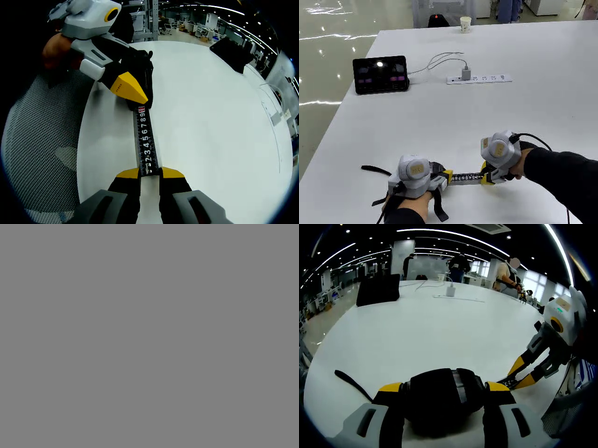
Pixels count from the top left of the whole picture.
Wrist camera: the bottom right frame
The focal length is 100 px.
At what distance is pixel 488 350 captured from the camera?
23.2 centimetres

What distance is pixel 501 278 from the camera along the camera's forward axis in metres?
1.227

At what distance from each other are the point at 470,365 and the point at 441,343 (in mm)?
82

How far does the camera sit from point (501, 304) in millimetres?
642

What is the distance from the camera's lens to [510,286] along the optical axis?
1.247m

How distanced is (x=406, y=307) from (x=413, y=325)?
129 millimetres

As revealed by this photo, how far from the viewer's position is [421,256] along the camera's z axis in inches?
177.60

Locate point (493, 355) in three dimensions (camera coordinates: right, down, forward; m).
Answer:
(0.109, 0.046, 0.223)

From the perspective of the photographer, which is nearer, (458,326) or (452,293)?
(458,326)

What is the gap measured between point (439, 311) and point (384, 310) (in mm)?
214

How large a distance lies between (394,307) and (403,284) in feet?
1.755

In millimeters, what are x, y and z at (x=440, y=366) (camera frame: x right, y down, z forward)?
(-14, 57, 179)

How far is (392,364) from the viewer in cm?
16.1

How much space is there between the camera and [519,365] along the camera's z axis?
0.158m

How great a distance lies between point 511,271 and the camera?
113.5cm

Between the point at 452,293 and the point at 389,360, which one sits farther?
the point at 452,293

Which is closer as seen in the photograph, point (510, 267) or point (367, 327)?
point (367, 327)
